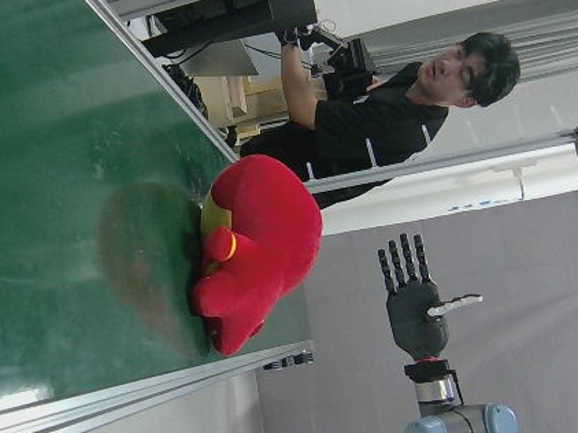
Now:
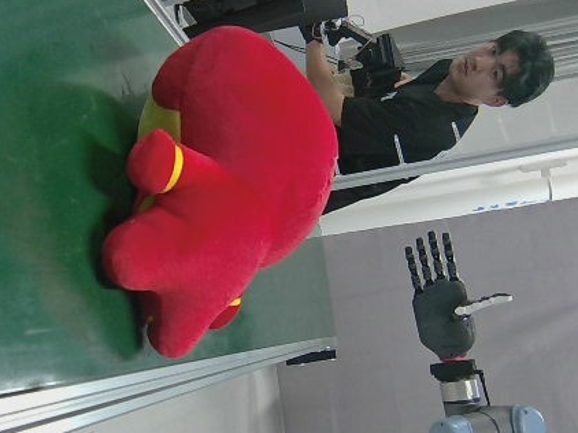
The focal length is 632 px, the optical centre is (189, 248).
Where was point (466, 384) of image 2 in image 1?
[440, 384]
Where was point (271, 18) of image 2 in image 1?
[242, 26]
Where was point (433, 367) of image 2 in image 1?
[407, 368]
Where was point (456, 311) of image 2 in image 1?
[429, 312]
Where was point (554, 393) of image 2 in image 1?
[527, 390]
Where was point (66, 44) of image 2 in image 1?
[18, 69]
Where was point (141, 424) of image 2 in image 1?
out of view
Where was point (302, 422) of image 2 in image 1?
[281, 425]
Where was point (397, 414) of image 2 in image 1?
[375, 415]
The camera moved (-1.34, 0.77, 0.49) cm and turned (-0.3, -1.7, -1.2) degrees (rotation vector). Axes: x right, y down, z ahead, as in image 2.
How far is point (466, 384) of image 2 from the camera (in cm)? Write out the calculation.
Match in image 1: (440, 384)
Lens distortion: small
Corrected for the turn = (440, 384) rotated by (0.3, 1.7, 1.2) degrees = (459, 388)
Shift in x = 459 − 466 = -7 px, too small to triangulate
Estimated depth ≈ 124.1 cm
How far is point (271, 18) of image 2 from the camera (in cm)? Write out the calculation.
Match in image 1: (242, 26)
Lens distortion: small
Corrected for the turn = (242, 26) rotated by (0.3, 1.7, 1.2) degrees = (266, 23)
Shift in x = 266 − 271 = -5 px, too small to triangulate
Estimated depth ≈ 118.8 cm
